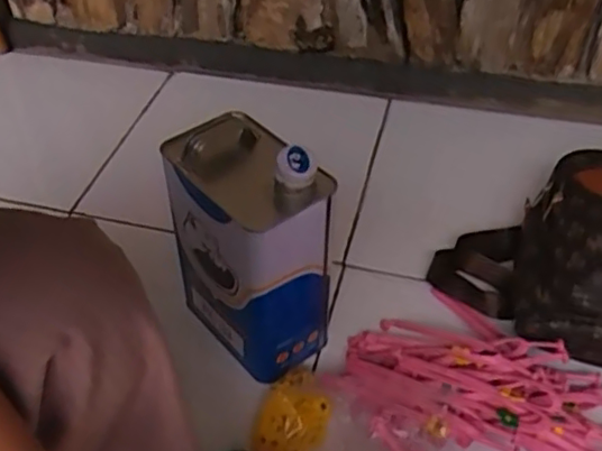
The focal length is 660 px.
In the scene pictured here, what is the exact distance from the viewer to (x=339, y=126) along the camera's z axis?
1.106 metres

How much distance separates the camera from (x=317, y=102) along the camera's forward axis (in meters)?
1.107

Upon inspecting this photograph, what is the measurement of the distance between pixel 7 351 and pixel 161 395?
0.334 ft

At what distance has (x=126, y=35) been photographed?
1.130 m

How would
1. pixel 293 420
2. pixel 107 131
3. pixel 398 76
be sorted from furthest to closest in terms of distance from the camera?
pixel 107 131 → pixel 398 76 → pixel 293 420

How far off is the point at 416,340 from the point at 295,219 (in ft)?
0.770

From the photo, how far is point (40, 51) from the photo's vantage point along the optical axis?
118.4 centimetres

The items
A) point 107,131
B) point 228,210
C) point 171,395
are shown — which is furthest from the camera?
point 107,131

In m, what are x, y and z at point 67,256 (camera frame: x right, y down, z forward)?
(-0.120, 0.016, 0.333)

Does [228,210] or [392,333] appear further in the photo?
[392,333]

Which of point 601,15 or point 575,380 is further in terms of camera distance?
point 601,15

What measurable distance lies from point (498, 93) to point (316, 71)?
0.938 ft

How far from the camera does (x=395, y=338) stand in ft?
2.432

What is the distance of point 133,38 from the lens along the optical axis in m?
1.133

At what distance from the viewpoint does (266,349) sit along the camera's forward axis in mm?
698

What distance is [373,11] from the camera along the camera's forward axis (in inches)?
40.21

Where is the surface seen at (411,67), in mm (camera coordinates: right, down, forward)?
(172, -246, 1054)

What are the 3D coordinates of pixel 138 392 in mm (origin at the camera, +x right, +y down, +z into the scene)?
(-93, 96, 373)

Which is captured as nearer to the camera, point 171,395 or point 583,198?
point 171,395

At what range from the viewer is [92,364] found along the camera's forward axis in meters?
0.323

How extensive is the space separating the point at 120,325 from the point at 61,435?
6.3cm

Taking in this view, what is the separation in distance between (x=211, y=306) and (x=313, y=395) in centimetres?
14.8

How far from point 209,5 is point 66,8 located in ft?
0.857
